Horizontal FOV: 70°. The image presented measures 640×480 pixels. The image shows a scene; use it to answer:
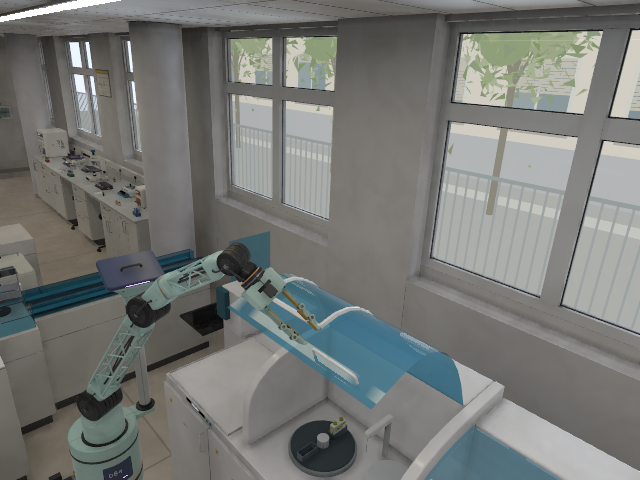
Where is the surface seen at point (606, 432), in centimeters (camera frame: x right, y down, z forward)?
(161.4, 108.4, 256.8)

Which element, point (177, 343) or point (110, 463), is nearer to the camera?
point (110, 463)

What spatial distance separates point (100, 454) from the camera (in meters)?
1.990

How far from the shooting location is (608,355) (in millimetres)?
2587

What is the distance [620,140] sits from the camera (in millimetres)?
2343

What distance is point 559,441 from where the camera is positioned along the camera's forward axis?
1.796 metres

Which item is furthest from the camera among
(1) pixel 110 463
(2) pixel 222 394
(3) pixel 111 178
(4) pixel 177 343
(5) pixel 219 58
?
(3) pixel 111 178

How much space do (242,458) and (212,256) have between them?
123.6 cm

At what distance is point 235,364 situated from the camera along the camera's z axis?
9.327 ft

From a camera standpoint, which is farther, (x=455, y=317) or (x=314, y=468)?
(x=455, y=317)

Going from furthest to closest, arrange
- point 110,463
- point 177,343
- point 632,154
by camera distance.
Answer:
point 632,154, point 177,343, point 110,463

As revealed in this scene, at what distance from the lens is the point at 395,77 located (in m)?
3.076

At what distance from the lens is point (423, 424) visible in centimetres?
208.7

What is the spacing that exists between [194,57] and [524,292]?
4.013 m

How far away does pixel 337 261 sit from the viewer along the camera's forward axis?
12.844 ft

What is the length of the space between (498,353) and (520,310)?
1.029ft

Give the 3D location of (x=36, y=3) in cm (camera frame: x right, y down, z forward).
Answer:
(-193.8, -161.7, 311.8)

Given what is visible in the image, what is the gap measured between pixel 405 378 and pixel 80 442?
1.480 meters

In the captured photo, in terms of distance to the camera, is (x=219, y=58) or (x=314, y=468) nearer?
(x=314, y=468)

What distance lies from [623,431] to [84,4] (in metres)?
4.007

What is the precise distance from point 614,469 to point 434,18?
8.149ft

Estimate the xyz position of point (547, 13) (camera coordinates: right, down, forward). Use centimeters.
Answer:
(119.9, -119.3, 240.2)

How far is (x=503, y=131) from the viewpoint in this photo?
8.542 meters
